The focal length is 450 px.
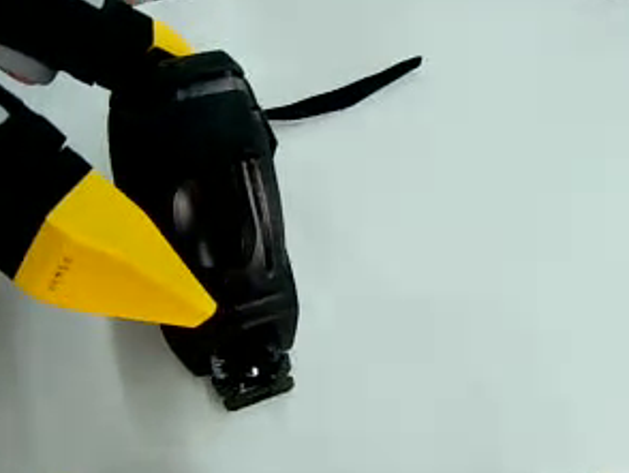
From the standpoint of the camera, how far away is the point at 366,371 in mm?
151

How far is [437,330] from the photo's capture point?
0.533 feet

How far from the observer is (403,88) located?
0.917 feet

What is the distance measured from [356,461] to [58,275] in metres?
0.103

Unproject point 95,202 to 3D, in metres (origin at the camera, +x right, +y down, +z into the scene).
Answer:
(-0.046, -0.008, 0.087)

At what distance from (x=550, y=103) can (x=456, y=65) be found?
0.075 metres

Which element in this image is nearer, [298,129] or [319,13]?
[298,129]

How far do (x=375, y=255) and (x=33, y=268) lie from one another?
13.4 cm

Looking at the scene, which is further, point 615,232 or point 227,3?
point 227,3

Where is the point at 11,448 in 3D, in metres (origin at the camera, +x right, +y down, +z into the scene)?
(-0.113, 0.074, 0.126)

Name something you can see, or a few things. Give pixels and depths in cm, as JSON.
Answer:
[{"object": "end hook", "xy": [253, 379], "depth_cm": 13.5}]

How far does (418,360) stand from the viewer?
0.154 meters

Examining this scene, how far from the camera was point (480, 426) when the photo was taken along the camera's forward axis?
0.447ft

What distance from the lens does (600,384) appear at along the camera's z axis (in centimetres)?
14.5

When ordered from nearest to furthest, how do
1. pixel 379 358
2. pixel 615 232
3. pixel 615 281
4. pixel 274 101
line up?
pixel 379 358 → pixel 615 281 → pixel 615 232 → pixel 274 101

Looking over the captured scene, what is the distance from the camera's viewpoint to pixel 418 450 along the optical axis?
0.433 feet

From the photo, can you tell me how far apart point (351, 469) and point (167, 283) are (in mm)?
82

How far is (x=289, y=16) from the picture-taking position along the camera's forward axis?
36.5 centimetres
